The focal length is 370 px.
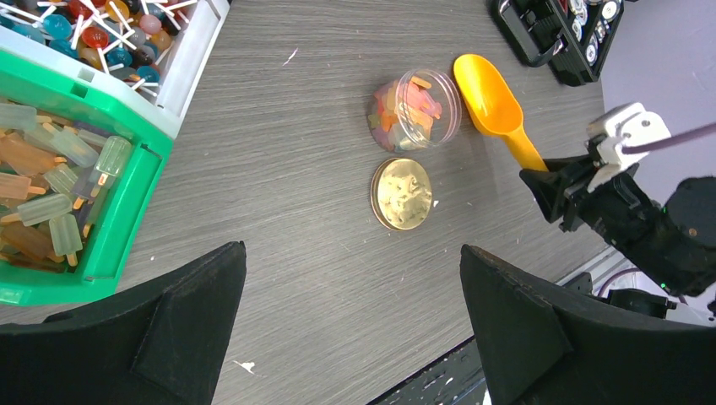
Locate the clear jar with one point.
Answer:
(415,108)

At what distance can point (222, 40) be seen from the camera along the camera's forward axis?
31.9 cm

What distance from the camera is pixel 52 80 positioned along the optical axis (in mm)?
194

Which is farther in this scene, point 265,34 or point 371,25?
point 371,25

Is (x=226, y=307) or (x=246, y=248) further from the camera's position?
(x=246, y=248)

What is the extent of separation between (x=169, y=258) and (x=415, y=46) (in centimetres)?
36.1

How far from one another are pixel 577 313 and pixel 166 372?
3.73 inches

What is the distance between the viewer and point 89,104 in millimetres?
203

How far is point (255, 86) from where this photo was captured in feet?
1.10

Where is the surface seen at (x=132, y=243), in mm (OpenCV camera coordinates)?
(-159, 27, 254)

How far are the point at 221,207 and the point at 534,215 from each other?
0.48m

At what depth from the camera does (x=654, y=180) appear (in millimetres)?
710

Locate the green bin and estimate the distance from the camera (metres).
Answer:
(127,219), 0.247 metres

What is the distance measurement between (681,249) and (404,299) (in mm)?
260

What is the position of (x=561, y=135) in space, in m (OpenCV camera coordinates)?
(0.356, -0.122, 0.634)

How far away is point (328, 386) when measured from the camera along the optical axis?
14.63 inches

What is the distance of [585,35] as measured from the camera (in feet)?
1.94

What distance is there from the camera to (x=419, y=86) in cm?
38.0

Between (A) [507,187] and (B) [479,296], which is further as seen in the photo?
(A) [507,187]

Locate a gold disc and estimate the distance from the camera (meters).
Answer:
(401, 195), 0.414 meters
